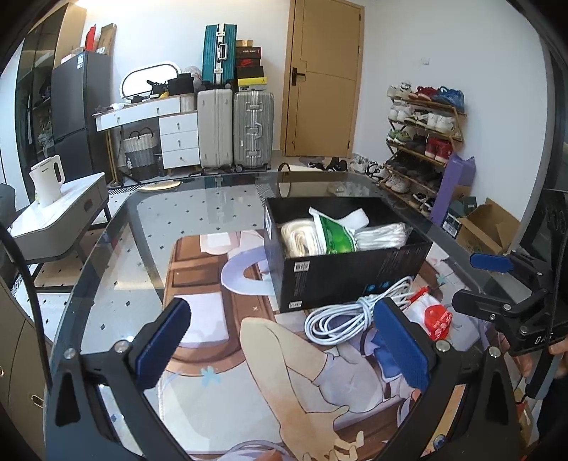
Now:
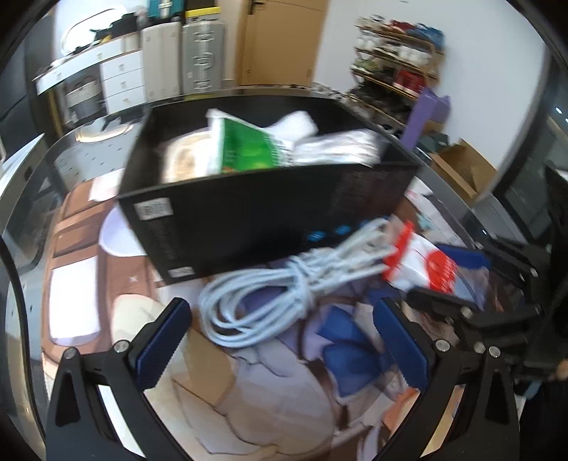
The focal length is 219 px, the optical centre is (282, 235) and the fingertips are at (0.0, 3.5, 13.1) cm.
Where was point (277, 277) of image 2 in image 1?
[351, 308]
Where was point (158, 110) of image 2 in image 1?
[272, 202]
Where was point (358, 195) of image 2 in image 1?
[394, 264]
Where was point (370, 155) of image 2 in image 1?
[400, 241]
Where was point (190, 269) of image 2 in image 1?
[300, 303]
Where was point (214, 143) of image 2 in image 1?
[318, 233]
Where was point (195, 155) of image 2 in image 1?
[304, 237]
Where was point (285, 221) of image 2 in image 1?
[357, 278]
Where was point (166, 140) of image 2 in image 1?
[280, 223]
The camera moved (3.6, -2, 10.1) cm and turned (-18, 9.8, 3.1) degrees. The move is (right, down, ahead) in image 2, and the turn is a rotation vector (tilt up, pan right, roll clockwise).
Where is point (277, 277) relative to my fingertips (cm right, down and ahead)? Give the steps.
In image 1: (351, 308)
Lens distortion: too large to triangulate
Estimated depth ~ 12.0 cm
Right of the camera = (x - centre x) * depth / focal length = (277 - 282) * 12.0 / 219 = -0.3 cm
Down from the camera = (y - centre y) * depth / focal length = (277 - 235) * 12.0 / 219 = 2.3 cm
Offset = (right, down, depth) - fingertips = (-0.3, 2.3, 12.0) - (0.0, 3.5, 13.1) = (-0.3, -1.2, -1.1) cm
Between the fingers? maybe
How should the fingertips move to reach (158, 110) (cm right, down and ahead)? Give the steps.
In image 1: (272, 202)
Lens distortion: too large to triangulate
Estimated depth ~ 12.8 cm
Right of the camera ~ -9.6 cm
Down from the camera ~ -9.7 cm
Offset = (right, down, depth) - fingertips = (-9.6, -9.7, 12.8) - (0.0, 3.5, 13.1) = (-9.6, -13.2, -0.3) cm
Between the fingers? no
